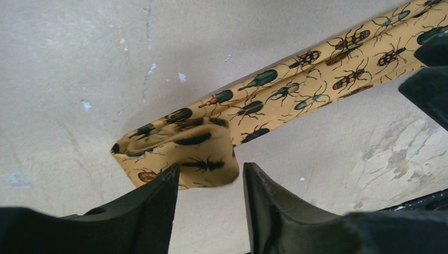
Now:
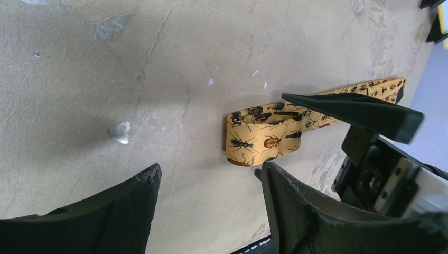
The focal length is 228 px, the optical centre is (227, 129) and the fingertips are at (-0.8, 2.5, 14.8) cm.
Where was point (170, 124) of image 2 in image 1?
[67, 161]
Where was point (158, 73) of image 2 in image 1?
[13, 121]
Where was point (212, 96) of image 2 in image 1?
[100, 120]
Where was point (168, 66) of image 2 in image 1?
[19, 110]
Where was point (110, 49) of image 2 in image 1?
out of view
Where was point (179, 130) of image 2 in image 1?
[82, 163]
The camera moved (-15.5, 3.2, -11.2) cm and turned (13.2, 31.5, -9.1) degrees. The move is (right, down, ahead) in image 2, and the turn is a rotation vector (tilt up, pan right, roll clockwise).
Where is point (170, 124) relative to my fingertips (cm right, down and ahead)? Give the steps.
In image 1: (67, 161)
Lens distortion: small
Corrected for the turn = (67, 161) rotated by (-13.2, -31.5, 9.1) degrees = (-359, 212)
Shift in x = -359 - 170 = -529 px
Pixels from centre = -359 - 227 = -586 px
Depth = (focal length · move right - pixels from centre · move ahead) / shift = (228 · (-15.5) - (-586) · (-11.2)) / (-529) = (-3534 - 6563.2) / (-529) = -10097.2 / (-529) = 19.1 cm
Right of the camera = (x - centre x) · depth / focal length = (170 - 227) · 19.1 / 228 = -4.8 cm
Down from the camera = (y - centre y) · depth / focal length = (124 - 129) · 19.1 / 228 = -0.4 cm
Offset = (right, down, depth) - fingertips = (-4.8, -0.4, 19.1) - (-0.8, 2.5, 14.8) = (-4.0, -2.9, 4.3) cm
Between the fingers? no
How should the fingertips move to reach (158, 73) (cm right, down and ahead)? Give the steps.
In image 1: (13, 121)
Lens distortion: small
Corrected for the turn = (13, 121) rotated by (-13.2, -31.5, 9.1) degrees = (-587, 94)
Shift in x = -587 - 158 = -745 px
Pixels from centre = -587 - 227 = -814 px
Depth = (focal length · move right - pixels from centre · move ahead) / shift = (228 · (-15.5) - (-814) · (-11.2)) / (-745) = (-3534 - 9116.8) / (-745) = -12650.8 / (-745) = 17.0 cm
Right of the camera = (x - centre x) · depth / focal length = (158 - 227) · 17.0 / 228 = -5.1 cm
Down from the camera = (y - centre y) · depth / focal length = (73 - 129) · 17.0 / 228 = -4.2 cm
Offset = (right, down, depth) - fingertips = (-5.1, -4.2, 17.0) - (-0.8, 2.5, 14.8) = (-4.3, -6.7, 2.2) cm
Between the fingers? no
